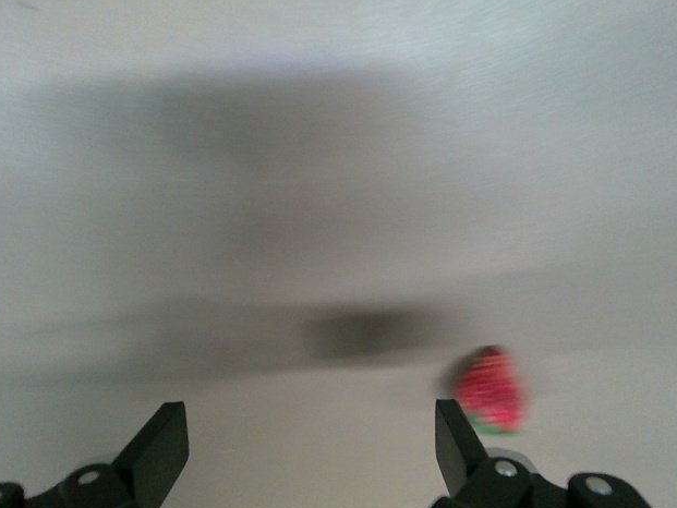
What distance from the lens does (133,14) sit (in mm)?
147

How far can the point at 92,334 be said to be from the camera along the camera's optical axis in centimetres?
19.8

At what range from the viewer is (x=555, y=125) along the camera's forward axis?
0.517 ft

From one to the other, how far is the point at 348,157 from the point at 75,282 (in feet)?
0.439

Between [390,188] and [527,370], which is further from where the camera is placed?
[527,370]

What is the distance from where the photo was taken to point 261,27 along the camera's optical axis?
0.148 m

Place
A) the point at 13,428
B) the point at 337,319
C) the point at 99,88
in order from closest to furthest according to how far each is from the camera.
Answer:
the point at 99,88 → the point at 337,319 → the point at 13,428

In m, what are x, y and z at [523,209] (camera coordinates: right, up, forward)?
(0.075, 0.018, 0.170)

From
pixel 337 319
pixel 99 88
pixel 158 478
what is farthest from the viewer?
pixel 337 319

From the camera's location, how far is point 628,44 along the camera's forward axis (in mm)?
146

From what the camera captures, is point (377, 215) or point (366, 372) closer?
point (377, 215)

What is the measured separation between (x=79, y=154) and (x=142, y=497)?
5.03 inches

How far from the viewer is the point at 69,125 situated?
0.162 meters

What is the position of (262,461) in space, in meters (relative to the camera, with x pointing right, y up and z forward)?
(-0.041, -0.112, 0.227)

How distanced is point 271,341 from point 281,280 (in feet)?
0.106

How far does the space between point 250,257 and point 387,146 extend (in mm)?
74

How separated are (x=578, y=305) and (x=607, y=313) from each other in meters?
0.015

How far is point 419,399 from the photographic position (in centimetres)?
20.8

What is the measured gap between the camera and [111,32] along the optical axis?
14.9 cm

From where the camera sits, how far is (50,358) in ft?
0.670

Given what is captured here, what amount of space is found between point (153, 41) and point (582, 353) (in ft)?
0.734

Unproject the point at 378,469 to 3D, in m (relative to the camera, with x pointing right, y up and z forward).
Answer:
(0.022, -0.117, 0.227)

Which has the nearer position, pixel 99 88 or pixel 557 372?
pixel 99 88
